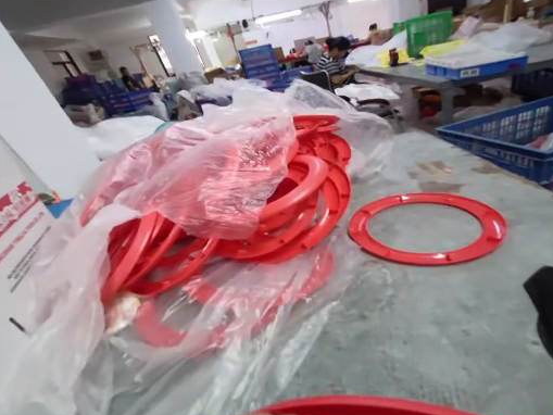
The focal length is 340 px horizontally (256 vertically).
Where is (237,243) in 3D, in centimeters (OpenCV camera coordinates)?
(-8.3, 10.0, 73.7)

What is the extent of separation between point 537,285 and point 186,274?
57.6cm

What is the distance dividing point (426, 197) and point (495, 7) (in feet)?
14.832

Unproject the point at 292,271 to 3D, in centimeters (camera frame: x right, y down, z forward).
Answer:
(2.7, 14.4, 60.4)

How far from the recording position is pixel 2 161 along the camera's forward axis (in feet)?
2.048

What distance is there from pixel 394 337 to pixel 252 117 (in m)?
0.713

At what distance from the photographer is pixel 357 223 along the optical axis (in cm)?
77.4

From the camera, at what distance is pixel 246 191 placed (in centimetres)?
64.4

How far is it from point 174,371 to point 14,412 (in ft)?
0.592

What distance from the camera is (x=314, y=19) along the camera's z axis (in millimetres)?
5483

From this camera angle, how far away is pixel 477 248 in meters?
0.630

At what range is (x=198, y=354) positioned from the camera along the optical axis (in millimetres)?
499

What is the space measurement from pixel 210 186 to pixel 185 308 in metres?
0.287

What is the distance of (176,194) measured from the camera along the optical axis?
0.655 metres

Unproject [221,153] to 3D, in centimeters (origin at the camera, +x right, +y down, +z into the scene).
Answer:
(-11.6, -15.1, 71.0)

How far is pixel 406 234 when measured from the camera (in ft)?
2.338

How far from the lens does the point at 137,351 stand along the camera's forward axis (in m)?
0.577
